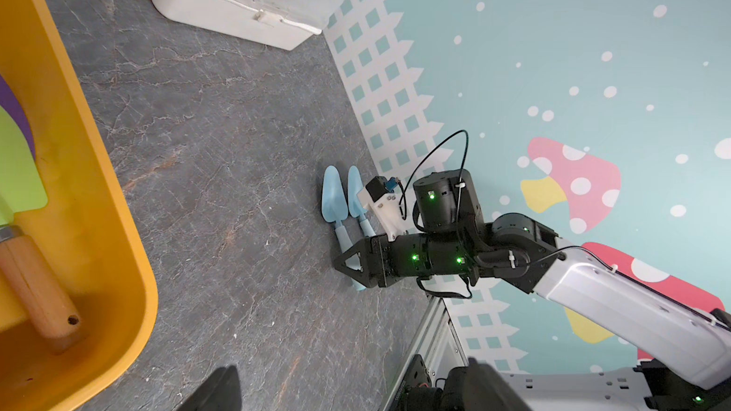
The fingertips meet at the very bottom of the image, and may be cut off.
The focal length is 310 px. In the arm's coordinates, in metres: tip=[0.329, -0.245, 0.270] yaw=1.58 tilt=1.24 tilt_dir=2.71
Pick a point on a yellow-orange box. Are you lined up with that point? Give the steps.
Yellow-orange box: at (88, 253)
Where the gripper would land, going straight down: (80, 405)
Error right in the image ~ -0.037 m (as if seen from straight overhead; perspective puts the point's pixel right of the landing spot)
Error up in the image ~ 0.096 m
Image right, in the arm's axes = (cos(yaw), sin(yaw)) = (cos(1.58), sin(1.58)) = (-0.009, 1.000)
Image up, in the arm's axes = (-sin(yaw), cos(yaw)) = (-1.000, -0.009)
Move = error right * image right + error up * image up = -0.037 * (-0.009, 1.000) + 0.096 * (-1.000, -0.009) = (-0.096, -0.038) m
New position = tip + move = (0.329, -0.245) + (-0.096, -0.038) = (0.233, -0.283) m
Distance to move = sqrt((-0.096)**2 + (-0.038)**2) = 0.103 m
Lined up (within 0.02 m)? 0.103 >= 0.02, so no
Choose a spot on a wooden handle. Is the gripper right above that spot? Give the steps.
Wooden handle: at (17, 255)
Where the gripper would land, going straight down: (80, 405)
Error right in the image ~ -0.074 m
Error up in the image ~ 0.080 m
Image right, in the arm's axes = (cos(yaw), sin(yaw)) = (cos(1.58), sin(1.58)) = (-0.009, 1.000)
Image up, in the arm's axes = (-sin(yaw), cos(yaw)) = (-1.000, -0.009)
Move = error right * image right + error up * image up = -0.074 * (-0.009, 1.000) + 0.080 * (-1.000, -0.009) = (-0.079, -0.075) m
New position = tip + move = (0.329, -0.245) + (-0.079, -0.075) = (0.250, -0.320) m
Distance to move = sqrt((-0.079)**2 + (-0.075)**2) = 0.109 m
Lined up (within 0.02 m)? 0.109 >= 0.02, so no
